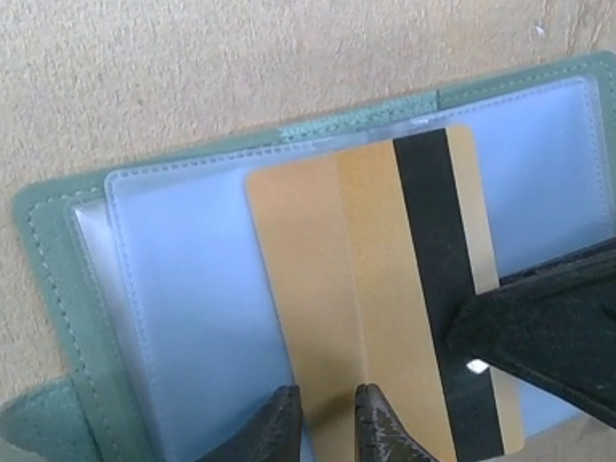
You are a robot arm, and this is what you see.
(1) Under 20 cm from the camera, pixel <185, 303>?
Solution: Yep
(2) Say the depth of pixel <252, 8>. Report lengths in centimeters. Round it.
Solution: I'd estimate 15 cm.
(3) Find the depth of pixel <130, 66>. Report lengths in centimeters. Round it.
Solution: About 14 cm.
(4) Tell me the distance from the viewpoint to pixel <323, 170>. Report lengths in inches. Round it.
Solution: I'd estimate 6 in.
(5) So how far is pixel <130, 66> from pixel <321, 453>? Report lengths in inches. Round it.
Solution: Around 4 in.
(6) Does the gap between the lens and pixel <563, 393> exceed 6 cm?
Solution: Yep
